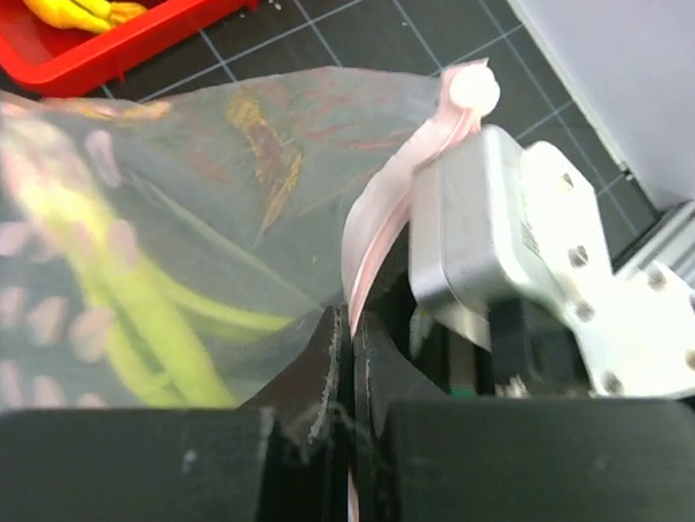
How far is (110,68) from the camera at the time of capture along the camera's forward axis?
434mm

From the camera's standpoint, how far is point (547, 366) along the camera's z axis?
10.3 cm

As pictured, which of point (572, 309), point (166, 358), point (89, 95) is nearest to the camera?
point (572, 309)

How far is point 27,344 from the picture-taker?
38.1 cm

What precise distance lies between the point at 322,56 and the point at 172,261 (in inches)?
10.72

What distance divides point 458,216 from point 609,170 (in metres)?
0.593

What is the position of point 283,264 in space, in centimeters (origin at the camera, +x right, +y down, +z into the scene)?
(-4.5, 0.2, 37.6)

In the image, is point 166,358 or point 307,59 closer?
point 166,358

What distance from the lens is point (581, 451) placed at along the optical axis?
32 mm

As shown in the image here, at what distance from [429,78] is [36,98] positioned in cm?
36.6

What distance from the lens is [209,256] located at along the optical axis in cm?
38.0

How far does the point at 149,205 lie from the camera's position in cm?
39.4

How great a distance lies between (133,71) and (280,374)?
0.455 meters

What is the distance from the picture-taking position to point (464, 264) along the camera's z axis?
0.101 metres

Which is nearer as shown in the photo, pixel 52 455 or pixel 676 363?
pixel 52 455

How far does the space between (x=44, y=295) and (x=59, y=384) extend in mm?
66

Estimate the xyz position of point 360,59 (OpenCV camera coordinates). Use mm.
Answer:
(14, -208, 540)

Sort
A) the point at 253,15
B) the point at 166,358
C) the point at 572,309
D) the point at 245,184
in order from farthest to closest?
the point at 253,15 > the point at 245,184 > the point at 166,358 > the point at 572,309

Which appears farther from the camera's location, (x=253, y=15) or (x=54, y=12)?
(x=253, y=15)

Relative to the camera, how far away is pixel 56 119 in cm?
41.9

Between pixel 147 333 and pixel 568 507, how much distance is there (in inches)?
14.69

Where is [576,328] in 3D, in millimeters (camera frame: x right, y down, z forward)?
(49, 14, 110)

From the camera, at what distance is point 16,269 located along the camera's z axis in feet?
1.299
